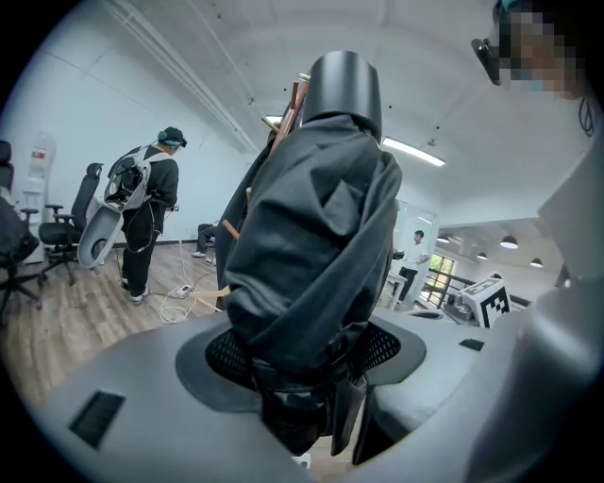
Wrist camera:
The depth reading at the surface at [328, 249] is 7.2 cm.
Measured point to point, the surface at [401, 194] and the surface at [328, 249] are 414.8 cm apart.
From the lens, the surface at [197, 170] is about 247.7 cm away.
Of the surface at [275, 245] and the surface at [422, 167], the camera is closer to the surface at [275, 245].
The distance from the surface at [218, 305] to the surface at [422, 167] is 484.3 cm.
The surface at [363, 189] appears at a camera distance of 7.8 cm.
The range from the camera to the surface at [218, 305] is 51.2 cm.
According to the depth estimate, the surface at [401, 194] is 314.7 cm from the camera.
